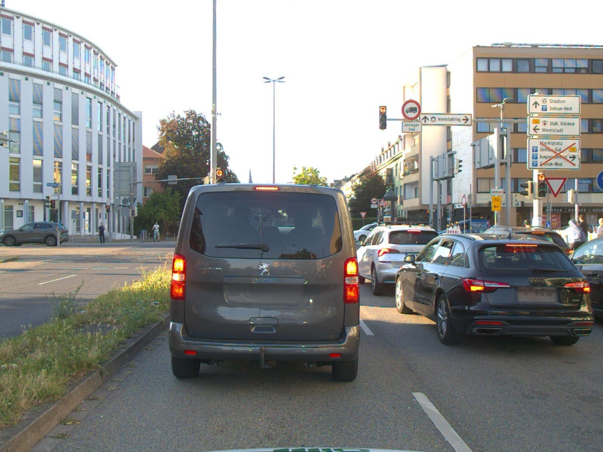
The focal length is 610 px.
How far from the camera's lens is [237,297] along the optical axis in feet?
18.1

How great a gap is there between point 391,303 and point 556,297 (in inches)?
209

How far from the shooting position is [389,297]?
13.2 metres

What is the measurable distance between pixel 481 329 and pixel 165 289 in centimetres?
545

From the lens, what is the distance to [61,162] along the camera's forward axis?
62819mm

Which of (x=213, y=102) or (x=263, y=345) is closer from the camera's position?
(x=263, y=345)

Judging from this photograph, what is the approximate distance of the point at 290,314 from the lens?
5.53m

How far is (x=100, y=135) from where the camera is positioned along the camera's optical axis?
6931 cm

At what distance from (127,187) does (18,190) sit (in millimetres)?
12243

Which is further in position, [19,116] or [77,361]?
[19,116]

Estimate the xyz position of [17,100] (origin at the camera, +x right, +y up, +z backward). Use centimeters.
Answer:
(-2766, 1171, -5874)

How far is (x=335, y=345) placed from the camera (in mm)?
5498

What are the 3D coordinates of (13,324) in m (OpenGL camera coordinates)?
(-4.45, -1.44, -9.32)

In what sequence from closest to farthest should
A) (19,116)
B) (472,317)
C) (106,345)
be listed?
(106,345) → (472,317) → (19,116)

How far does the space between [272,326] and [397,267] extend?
7997 millimetres

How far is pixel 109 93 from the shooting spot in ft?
254

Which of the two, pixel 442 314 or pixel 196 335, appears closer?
pixel 196 335

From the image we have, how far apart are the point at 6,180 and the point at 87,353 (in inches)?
2299

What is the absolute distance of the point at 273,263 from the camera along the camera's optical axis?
18.1ft

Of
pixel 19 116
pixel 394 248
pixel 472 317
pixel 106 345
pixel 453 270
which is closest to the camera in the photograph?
pixel 106 345

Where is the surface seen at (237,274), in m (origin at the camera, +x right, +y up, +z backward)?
(-0.58, -0.42, -5.51)

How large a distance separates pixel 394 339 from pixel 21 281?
12.5 meters

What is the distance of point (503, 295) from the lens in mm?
7421
